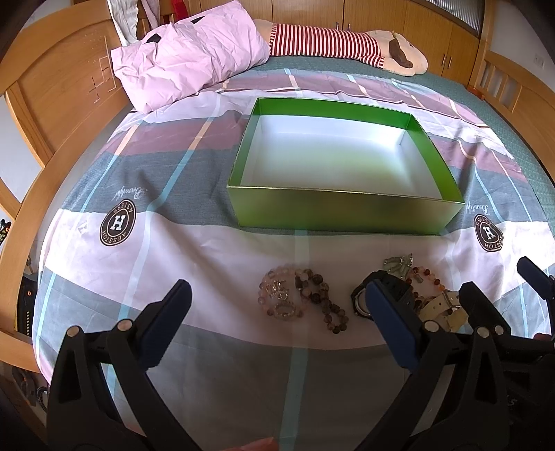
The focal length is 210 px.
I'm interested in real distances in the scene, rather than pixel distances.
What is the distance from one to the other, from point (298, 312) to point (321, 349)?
0.149ft

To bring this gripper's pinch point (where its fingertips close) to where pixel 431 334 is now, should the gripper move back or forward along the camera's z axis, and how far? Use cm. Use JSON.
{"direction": "back", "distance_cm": 7.4}

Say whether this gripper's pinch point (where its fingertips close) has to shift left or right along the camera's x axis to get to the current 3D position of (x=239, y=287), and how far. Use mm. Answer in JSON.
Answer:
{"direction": "left", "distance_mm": 40}

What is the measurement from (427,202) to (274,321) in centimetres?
20.5

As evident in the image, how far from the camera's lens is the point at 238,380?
0.161 meters

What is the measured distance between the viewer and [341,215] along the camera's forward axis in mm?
223

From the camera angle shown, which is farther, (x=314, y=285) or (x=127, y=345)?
(x=314, y=285)

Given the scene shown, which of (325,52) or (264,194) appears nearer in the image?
(264,194)

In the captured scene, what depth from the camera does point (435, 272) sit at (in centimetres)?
21.1

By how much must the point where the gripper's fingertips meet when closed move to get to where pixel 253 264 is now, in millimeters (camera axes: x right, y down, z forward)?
(-27, 13, 99)

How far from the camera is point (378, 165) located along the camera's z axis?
1.033 feet

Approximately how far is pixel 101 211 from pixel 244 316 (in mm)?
311

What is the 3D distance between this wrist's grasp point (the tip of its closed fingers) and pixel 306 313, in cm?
9.4

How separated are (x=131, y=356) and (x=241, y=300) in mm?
166

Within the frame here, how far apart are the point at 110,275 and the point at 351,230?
0.323m

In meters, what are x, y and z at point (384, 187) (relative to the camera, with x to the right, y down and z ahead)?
(0.159, -0.050, 0.288)

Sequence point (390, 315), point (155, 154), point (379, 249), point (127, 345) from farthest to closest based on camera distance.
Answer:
point (155, 154)
point (379, 249)
point (390, 315)
point (127, 345)

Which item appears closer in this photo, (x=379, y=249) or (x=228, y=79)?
(x=379, y=249)

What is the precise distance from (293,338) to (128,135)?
54.1 centimetres

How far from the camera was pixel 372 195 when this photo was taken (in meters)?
0.191

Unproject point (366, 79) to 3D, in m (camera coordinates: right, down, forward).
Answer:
(0.295, -0.466, 0.550)

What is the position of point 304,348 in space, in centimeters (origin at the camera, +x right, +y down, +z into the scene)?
(2.6, 12.3, 17.9)

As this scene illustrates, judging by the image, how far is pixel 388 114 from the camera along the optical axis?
0.982 ft

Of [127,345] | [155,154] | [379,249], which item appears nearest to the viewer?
[127,345]

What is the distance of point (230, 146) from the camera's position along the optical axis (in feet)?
1.144

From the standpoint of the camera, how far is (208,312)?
0.656 feet

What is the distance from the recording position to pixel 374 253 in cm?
23.1
